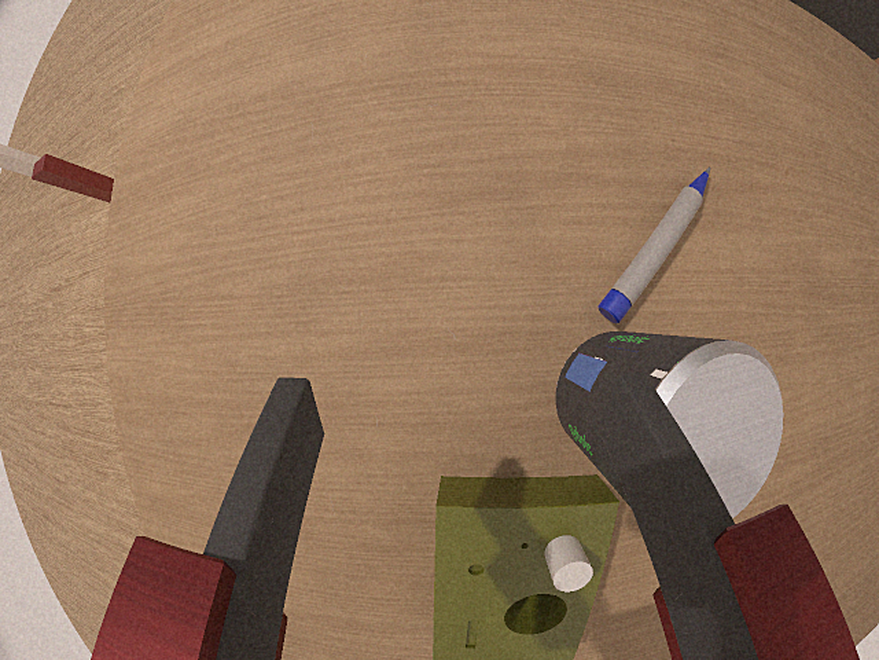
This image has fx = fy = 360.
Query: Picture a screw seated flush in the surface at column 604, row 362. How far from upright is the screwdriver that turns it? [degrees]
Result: approx. 90°
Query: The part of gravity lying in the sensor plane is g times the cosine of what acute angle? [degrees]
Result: approx. 86°
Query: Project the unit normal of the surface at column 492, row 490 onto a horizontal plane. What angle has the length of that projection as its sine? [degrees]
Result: approx. 90°
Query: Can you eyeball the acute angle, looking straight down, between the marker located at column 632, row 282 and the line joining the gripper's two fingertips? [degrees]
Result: approx. 49°
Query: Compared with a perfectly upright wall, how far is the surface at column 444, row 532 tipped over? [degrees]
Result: approx. 90°
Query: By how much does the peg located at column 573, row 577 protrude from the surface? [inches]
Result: approx. 1 inch
